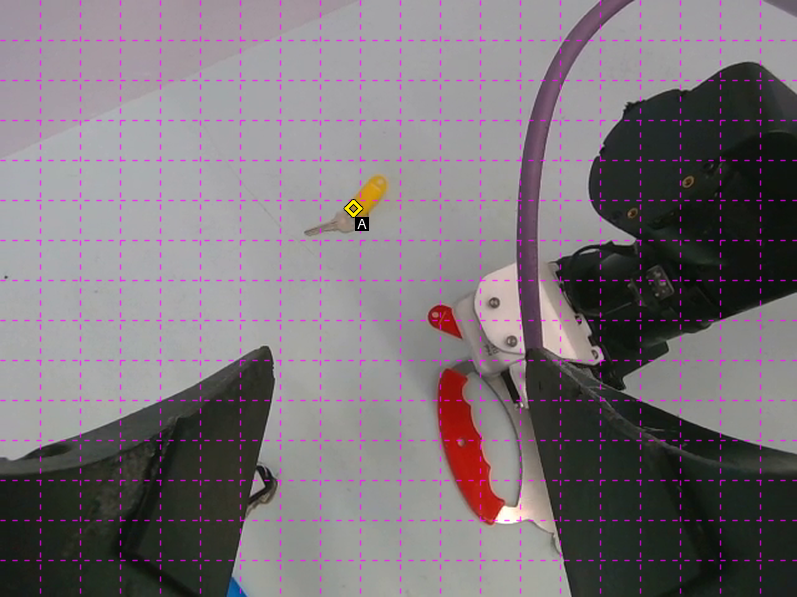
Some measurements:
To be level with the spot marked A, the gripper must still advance 28.8 cm.
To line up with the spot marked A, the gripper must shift left.
